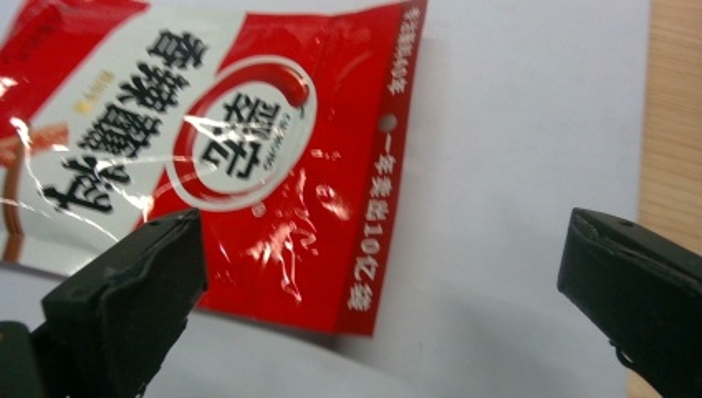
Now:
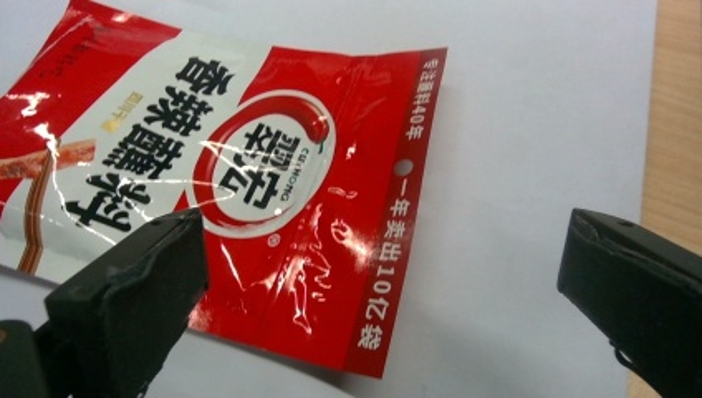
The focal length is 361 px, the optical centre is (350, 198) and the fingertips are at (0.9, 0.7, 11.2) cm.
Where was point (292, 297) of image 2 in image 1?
[279, 265]
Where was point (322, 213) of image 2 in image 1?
[306, 177]
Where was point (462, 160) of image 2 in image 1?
[450, 112]
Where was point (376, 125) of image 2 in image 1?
[357, 84]
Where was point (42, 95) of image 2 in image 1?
[8, 81]
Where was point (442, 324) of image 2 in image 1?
[437, 280]
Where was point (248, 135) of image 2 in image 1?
[227, 106]
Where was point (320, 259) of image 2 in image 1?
[306, 224]
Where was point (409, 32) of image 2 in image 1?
out of view
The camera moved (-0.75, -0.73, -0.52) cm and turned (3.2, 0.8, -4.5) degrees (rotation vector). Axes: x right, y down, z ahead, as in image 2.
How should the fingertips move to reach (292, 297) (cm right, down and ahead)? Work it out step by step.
Match in image 1: (279, 265)
Lens distortion: small
Corrected for the turn = (279, 265) rotated by (-3.2, -0.8, 4.5) degrees = (267, 280)
Parallax in x = 267 - 292 = -25 px
Pixels from centre = 267 - 350 = -83 px
Depth = (focal length × move right - pixels from centre × move ahead) / parallax = (361 × (-0.75) - (-83) × (-0.52)) / (-25) = (-270.75 - 43.16) / (-25) = -313.91 / (-25) = 12.6 cm
Right of the camera = (x - centre x) × depth / focal length = (292 - 350) × 12.6 / 361 = -2.0 cm
Down from the camera = (y - centre y) × depth / focal length = (297 - 198) × 12.6 / 361 = 3.5 cm
From the fingertips = (right, down, depth) - fingertips = (-2.0, 3.5, 12.6) - (0.9, 0.7, 11.2) = (-2.9, 2.8, 1.4) cm
Between the fingers? no
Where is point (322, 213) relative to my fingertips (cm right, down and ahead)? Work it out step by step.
Match in image 1: (306, 177)
Lens distortion: small
Corrected for the turn = (306, 177) rotated by (-3.2, -0.8, 4.5) degrees = (302, 194)
Parallax in x = 302 - 322 = -20 px
Pixels from centre = 302 - 350 = -48 px
Depth = (focal length × move right - pixels from centre × move ahead) / parallax = (361 × (-0.75) - (-48) × (-0.52)) / (-20) = (-270.75 - 24.96) / (-20) = -295.71 / (-20) = 14.8 cm
Right of the camera = (x - centre x) × depth / focal length = (322 - 350) × 14.8 / 361 = -1.1 cm
Down from the camera = (y - centre y) × depth / focal length = (213 - 198) × 14.8 / 361 = 0.6 cm
From the fingertips = (right, down, depth) - fingertips = (-1.1, 0.6, 14.8) - (0.9, 0.7, 11.2) = (-2.0, -0.1, 3.6) cm
Between the fingers? no
